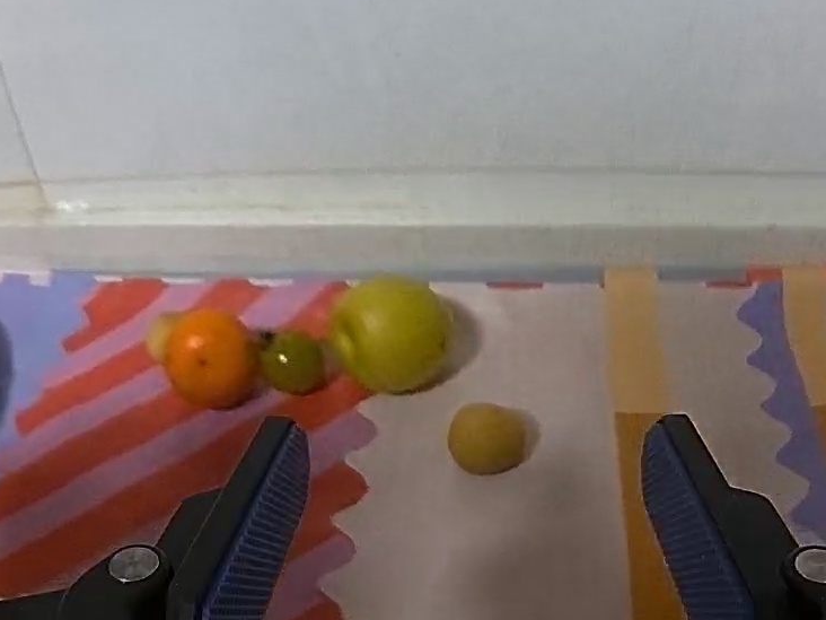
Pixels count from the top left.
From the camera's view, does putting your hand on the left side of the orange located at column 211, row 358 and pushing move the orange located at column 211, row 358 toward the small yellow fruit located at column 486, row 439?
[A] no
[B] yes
[B]

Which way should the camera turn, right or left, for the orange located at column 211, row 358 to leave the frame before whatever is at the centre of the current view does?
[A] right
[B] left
[A]

